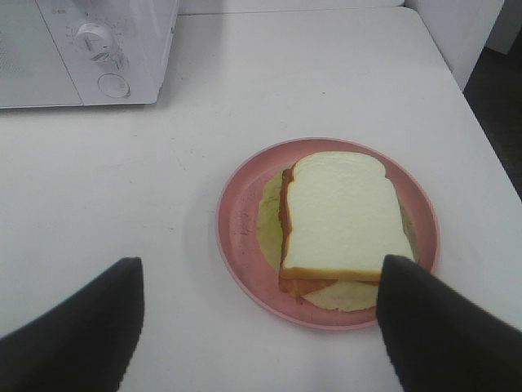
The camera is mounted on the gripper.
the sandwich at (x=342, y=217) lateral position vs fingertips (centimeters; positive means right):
7.7
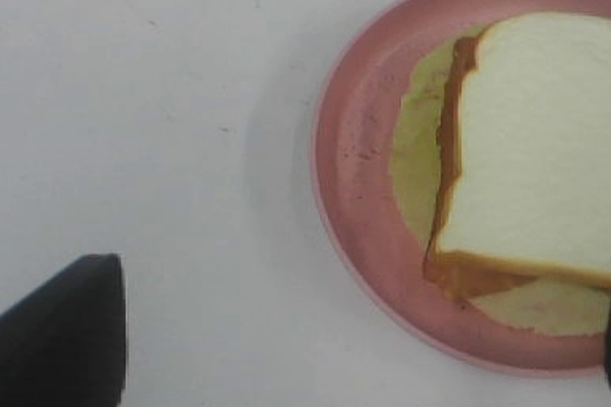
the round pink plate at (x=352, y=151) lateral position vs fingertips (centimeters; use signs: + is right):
-0.2
